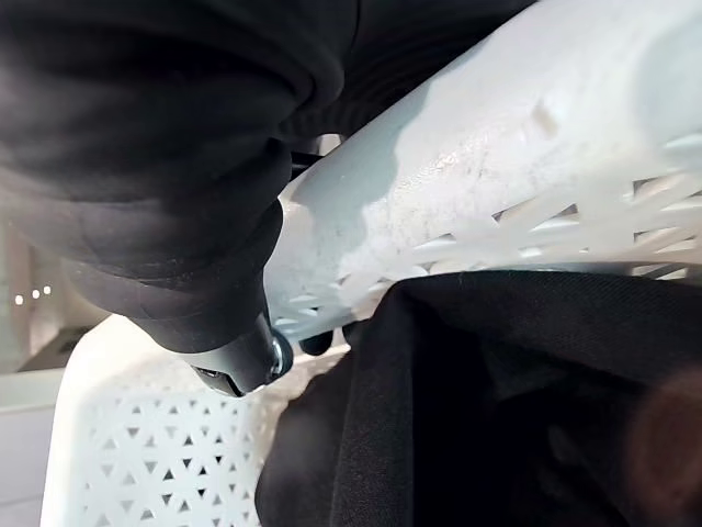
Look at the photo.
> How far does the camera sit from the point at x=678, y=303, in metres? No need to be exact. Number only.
0.08
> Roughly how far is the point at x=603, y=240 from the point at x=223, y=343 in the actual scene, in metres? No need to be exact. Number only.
0.09
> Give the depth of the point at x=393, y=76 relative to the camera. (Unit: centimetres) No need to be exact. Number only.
8
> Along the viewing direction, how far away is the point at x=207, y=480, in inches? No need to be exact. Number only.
7
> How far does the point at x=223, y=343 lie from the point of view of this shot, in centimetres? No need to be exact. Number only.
8
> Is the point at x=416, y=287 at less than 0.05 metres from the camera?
no
